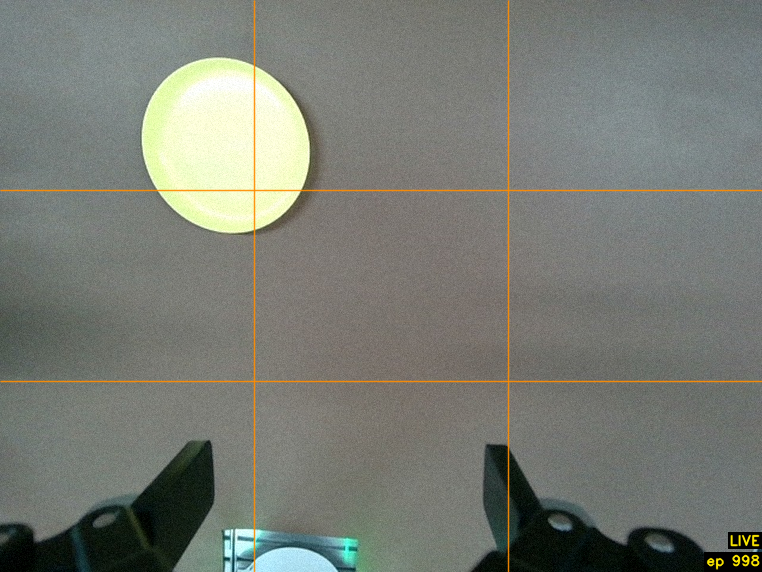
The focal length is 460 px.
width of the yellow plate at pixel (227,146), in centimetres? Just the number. 18.4
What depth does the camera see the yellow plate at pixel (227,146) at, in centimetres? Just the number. 51.4
